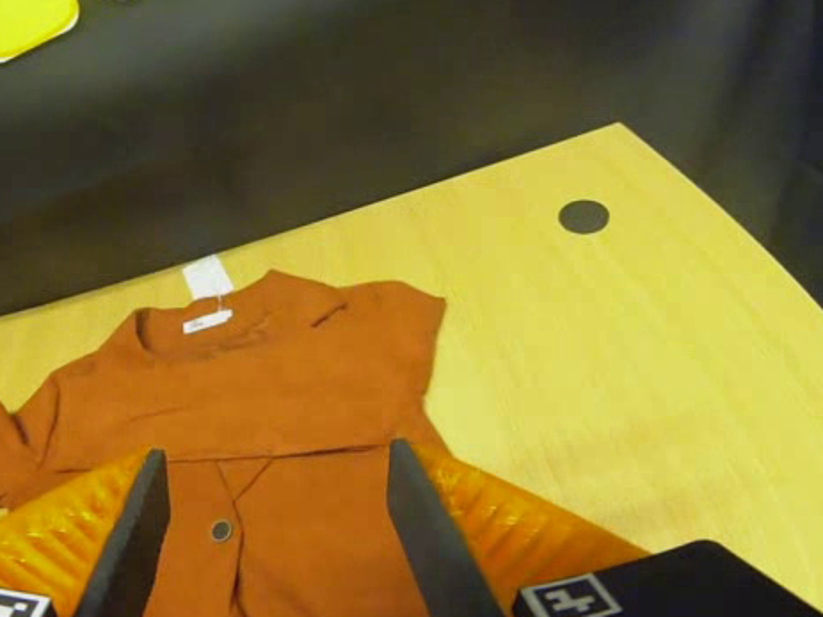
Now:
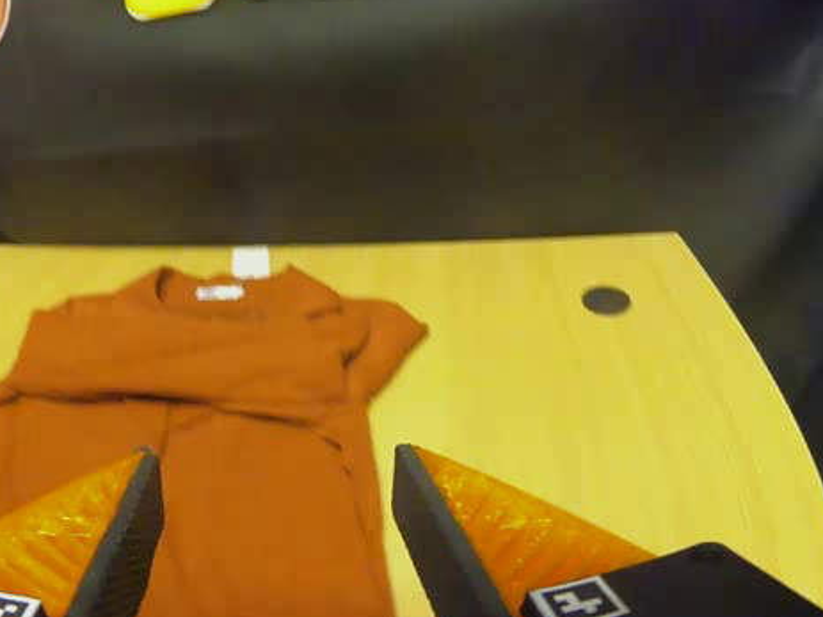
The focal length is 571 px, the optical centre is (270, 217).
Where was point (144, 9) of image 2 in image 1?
[1, 49]
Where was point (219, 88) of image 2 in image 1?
[116, 109]
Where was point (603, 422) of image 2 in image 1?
[643, 349]
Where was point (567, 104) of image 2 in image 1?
[490, 32]
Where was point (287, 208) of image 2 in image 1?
[227, 210]
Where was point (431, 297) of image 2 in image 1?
[414, 262]
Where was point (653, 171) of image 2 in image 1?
[585, 77]
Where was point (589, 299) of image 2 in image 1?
[566, 219]
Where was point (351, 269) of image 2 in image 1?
[318, 253]
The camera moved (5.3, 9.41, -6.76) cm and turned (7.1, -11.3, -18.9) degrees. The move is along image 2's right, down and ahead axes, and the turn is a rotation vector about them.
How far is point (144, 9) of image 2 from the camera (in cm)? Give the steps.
In image 1: (1, 49)
Lens distortion: too large to triangulate
Depth ~ 64.5 cm
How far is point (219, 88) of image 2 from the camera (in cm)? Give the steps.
In image 1: (116, 109)
Lens distortion: too large to triangulate
Depth ~ 66.7 cm
